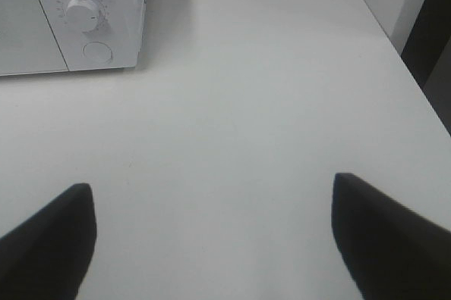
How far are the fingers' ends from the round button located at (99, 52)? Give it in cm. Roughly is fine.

42 centimeters

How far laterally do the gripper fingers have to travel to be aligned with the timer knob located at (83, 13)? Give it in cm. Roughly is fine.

14 centimeters to the left

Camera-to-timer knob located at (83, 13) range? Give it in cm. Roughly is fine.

44 centimeters

